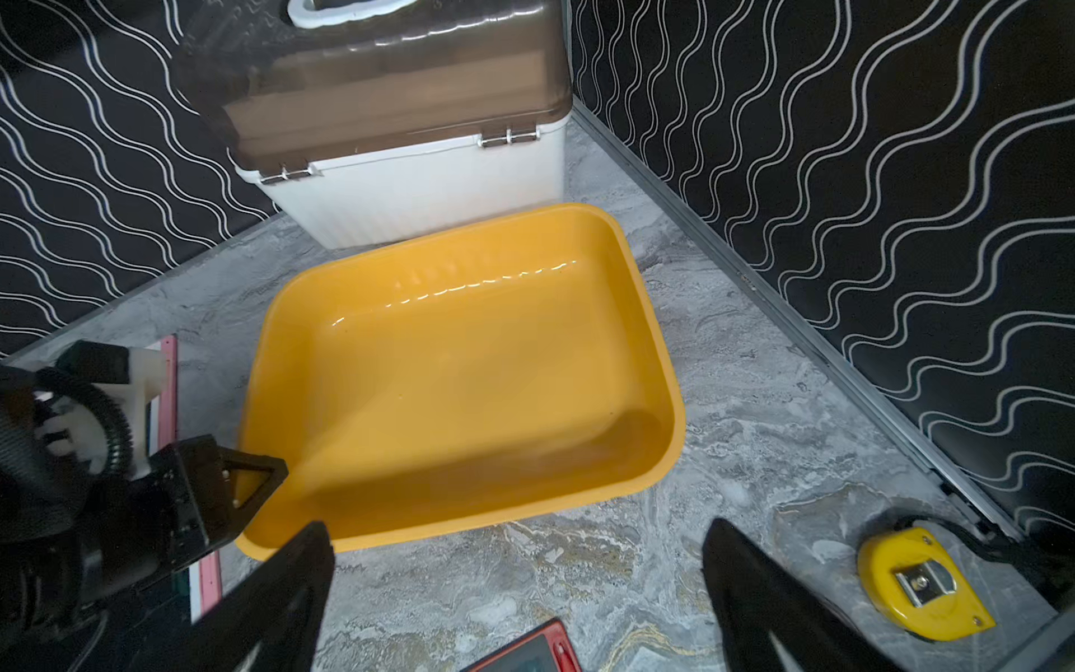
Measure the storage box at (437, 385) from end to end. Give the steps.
True span ≈ 37.5 cm
Edge pixels: (240, 431), (662, 334)
Span in pixels = √((662 - 240)² + (431 - 334)²) = 433 px
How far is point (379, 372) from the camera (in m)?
0.41
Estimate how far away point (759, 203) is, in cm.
38.3
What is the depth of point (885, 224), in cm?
28.6
